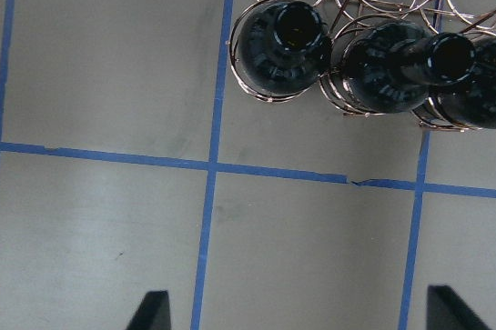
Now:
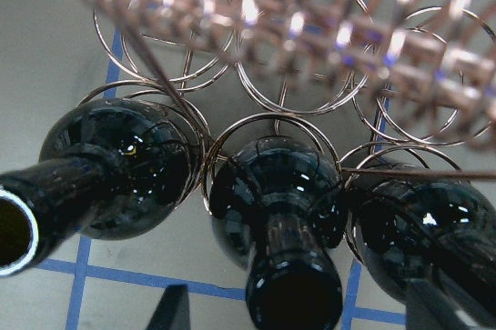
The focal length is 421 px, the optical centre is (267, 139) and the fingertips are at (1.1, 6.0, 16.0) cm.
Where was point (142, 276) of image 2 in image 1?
[259, 169]
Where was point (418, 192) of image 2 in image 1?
[485, 47]
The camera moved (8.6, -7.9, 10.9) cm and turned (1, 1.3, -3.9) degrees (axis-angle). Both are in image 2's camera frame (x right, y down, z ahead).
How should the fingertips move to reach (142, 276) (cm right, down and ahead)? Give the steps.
In image 1: (259, 169)
Lens distortion: small
Without the rotation = (259, 169) rotated by (-1, -1.3, 3.9) degrees = (247, 175)
Disparity in x = 247 - 142 = 105 px
Pixels from centre = 247 - 267 = -20 px
Depth = (focal length × move right - pixels from centre × move ahead) / disparity = (421 × 8.6 - (-20) × 10.9) / 105 = (3620.6 - (-218)) / 105 = 3838.6 / 105 = 36.6 cm
Right of the camera = (x - centre x) × depth / focal length = (142 - 267) × 36.6 / 421 = -10.9 cm
Down from the camera = (y - centre y) × depth / focal length = (276 - 139) × 36.6 / 421 = 11.9 cm
From the fingertips = (right, down, depth) - fingertips = (-10.9, 11.9, 36.6) - (1.1, 6.0, 16.0) = (-12.0, 5.9, 20.6) cm
If I closed now, would that point be between the fingertips? no
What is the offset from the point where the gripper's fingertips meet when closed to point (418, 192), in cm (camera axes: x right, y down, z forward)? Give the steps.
In image 1: (485, 47)
Lens distortion: small
Without the rotation = (485, 47) rotated by (-1, -1.3, 3.9) degrees = (478, 70)
Disparity in y = 70 - 192 = -122 px
Pixels from centre = 70 - 139 = -69 px
Depth = (focal length × move down - pixels from centre × move ahead) / disparity = (421 × (-7.9) - (-69) × 10.9) / (-122) = (-3325.9 - (-752.1)) / (-122) = -2573.8 / (-122) = 21.1 cm
Right of the camera = (x - centre x) × depth / focal length = (418 - 267) × 21.1 / 421 = 7.6 cm
Down from the camera = (y - centre y) × depth / focal length = (192 - 139) × 21.1 / 421 = 2.7 cm
From the fingertips = (right, down, depth) - fingertips = (7.6, 2.7, 21.1) - (1.1, 6.0, 16.0) = (6.5, -3.3, 5.1) cm
If I closed now, would that point be between the fingertips? no
